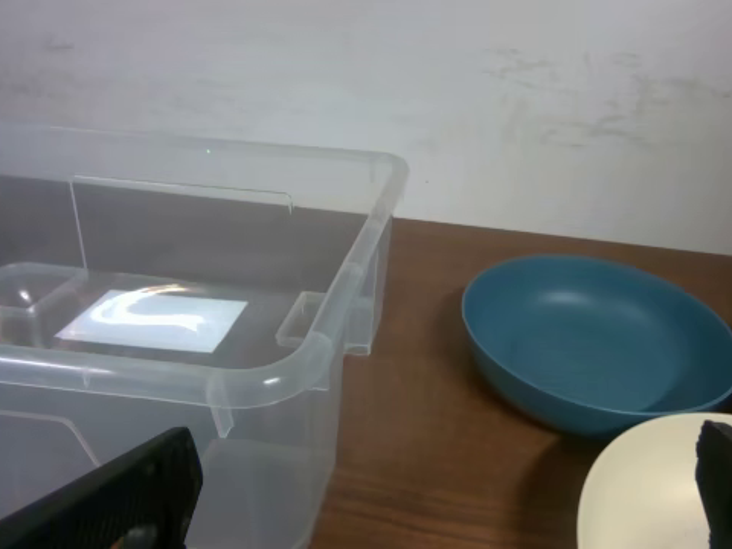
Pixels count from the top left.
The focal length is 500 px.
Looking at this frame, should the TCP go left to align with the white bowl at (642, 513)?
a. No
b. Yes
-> a. No
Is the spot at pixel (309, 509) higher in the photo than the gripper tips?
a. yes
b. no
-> b. no
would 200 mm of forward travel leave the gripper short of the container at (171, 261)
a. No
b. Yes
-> b. Yes
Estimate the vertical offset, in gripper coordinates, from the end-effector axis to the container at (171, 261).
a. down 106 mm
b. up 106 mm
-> a. down 106 mm
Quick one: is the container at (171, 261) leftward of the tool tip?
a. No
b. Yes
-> b. Yes
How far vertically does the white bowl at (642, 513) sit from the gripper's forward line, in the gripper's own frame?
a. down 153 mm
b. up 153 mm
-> a. down 153 mm
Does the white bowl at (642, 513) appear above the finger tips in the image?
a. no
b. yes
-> a. no
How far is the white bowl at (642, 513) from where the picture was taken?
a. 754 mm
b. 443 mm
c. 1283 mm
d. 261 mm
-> d. 261 mm
